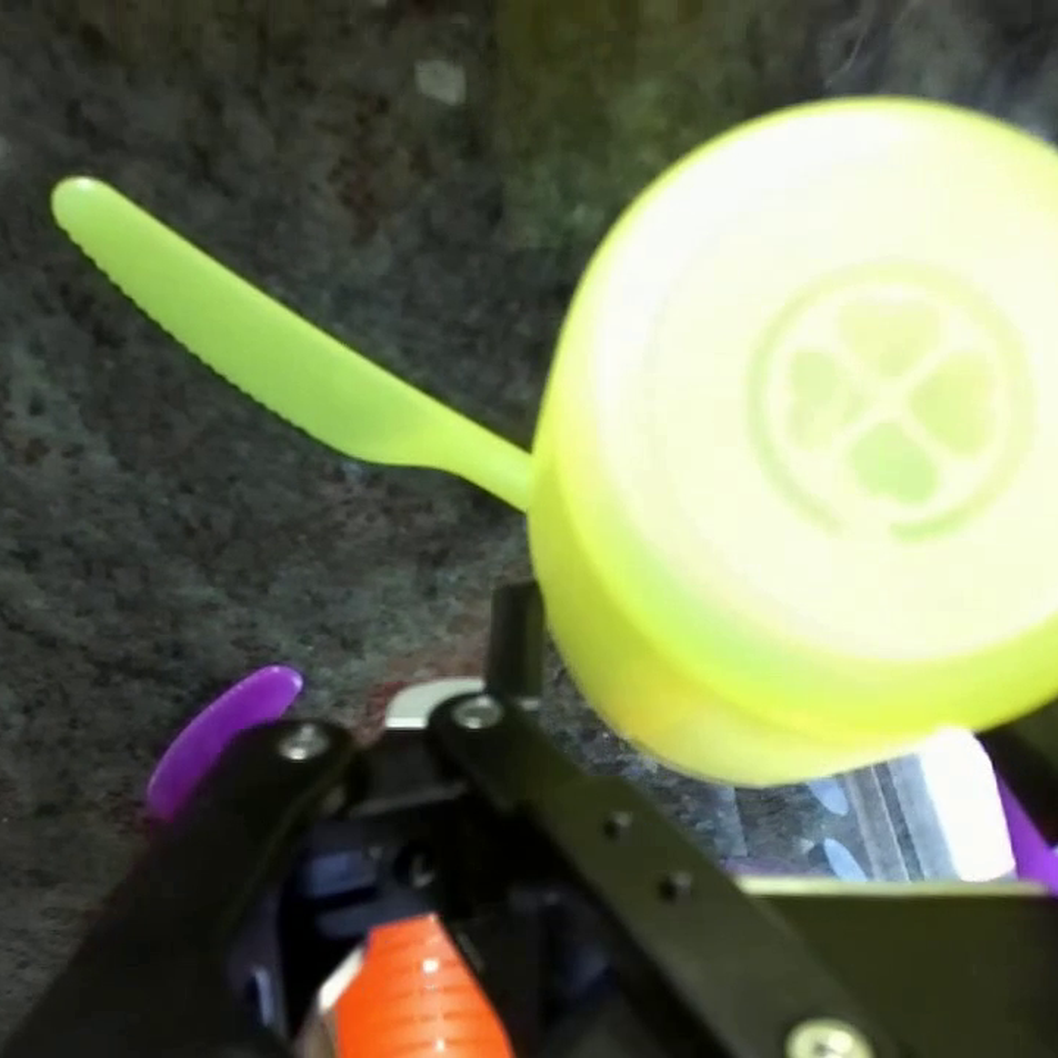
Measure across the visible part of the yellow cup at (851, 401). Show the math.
True size ~ 5.5 cm
Opposite edges: (776, 115), (937, 729)
Size in the image = sqrt((937 - 776)**2 + (729 - 115)**2) = 635 px
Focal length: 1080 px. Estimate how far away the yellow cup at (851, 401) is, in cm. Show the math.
Depth = focal length * true size / size in the image = 1080 * 5.5 / 635 = 9.4 cm
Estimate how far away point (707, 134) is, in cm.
17.1
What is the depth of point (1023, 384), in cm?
9.0
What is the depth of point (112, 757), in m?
0.288
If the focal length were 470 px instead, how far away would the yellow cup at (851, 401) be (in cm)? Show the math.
Depth = focal length * true size / size in the image = 470 * 5.5 / 635 = 4.1 cm
